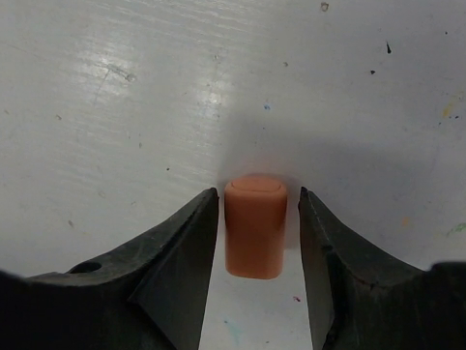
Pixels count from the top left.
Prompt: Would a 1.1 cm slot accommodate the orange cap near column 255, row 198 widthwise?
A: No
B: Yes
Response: A: No

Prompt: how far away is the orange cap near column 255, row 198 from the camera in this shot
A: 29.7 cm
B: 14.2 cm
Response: B: 14.2 cm

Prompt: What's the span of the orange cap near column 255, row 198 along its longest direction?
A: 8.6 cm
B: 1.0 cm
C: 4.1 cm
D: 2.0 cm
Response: C: 4.1 cm

